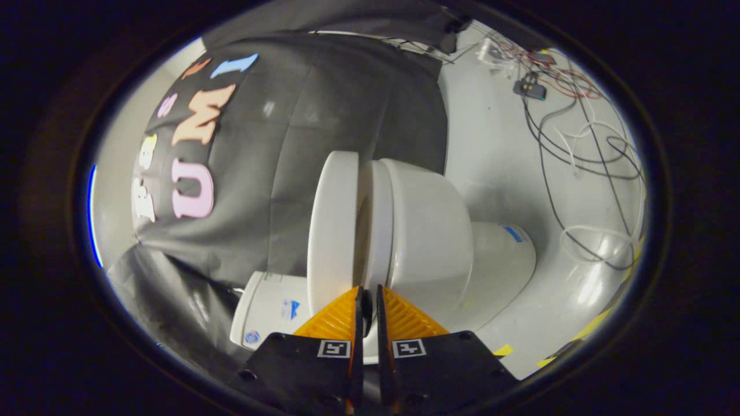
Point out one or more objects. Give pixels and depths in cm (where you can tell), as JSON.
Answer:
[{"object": "seat", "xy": [378, 219]}, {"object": "tank", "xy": [269, 315], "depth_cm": 36.7}, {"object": "pale floor", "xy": [509, 162], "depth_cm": 41.2}, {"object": "bowl", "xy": [430, 242]}]

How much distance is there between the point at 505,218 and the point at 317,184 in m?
0.629

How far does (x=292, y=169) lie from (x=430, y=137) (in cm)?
56.0

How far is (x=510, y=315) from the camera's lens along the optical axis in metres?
0.302

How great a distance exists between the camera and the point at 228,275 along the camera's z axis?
687mm

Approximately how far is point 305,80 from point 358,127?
0.350 meters

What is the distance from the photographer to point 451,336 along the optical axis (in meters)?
0.064

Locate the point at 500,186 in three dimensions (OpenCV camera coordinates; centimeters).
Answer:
(35.6, -9.3, 44.9)

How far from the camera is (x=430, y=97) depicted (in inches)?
25.43

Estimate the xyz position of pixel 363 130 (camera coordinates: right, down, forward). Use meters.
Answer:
(-0.041, -0.363, 0.638)

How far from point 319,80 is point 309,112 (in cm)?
18.5

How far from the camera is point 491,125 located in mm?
464

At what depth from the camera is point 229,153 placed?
0.564 m

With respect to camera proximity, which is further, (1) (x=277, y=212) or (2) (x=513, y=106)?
(1) (x=277, y=212)

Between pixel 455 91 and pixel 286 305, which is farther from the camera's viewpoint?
pixel 455 91

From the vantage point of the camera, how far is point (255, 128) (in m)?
0.559

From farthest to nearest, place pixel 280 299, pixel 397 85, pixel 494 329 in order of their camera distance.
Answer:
1. pixel 397 85
2. pixel 280 299
3. pixel 494 329

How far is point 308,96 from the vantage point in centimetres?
55.8
